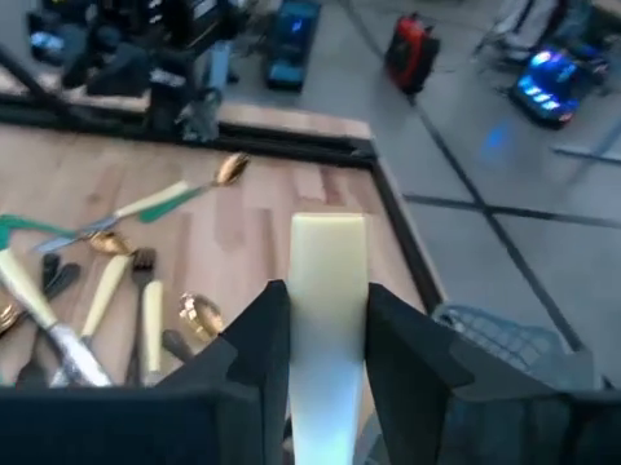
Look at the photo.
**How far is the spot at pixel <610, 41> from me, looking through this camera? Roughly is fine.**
I'd say 3084 millimeters.

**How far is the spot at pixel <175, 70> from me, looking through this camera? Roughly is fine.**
I'd say 622 millimeters.

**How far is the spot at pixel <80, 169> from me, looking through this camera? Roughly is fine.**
I'd say 589 millimeters.

